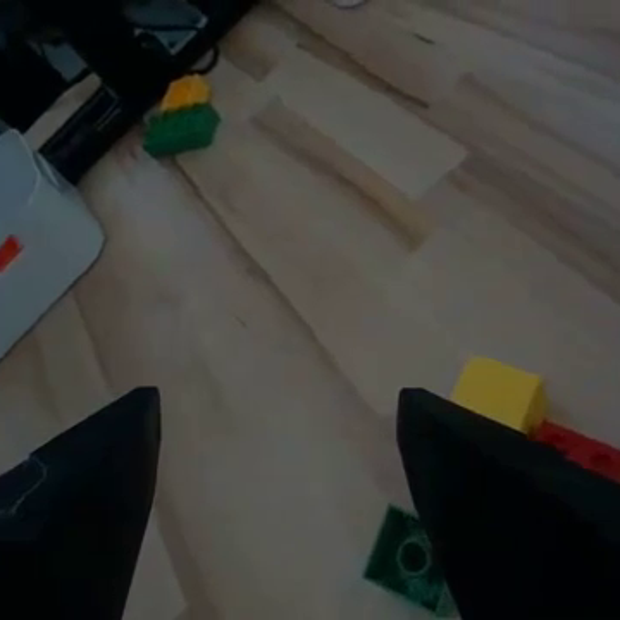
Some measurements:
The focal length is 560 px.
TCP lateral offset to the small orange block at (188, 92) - 4.8 cm to the left.
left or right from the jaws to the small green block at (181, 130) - Left.
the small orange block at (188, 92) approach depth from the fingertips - 41.6 cm.
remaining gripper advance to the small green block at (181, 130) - 38.7 cm.
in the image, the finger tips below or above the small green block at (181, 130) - Below.
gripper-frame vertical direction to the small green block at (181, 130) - Up.
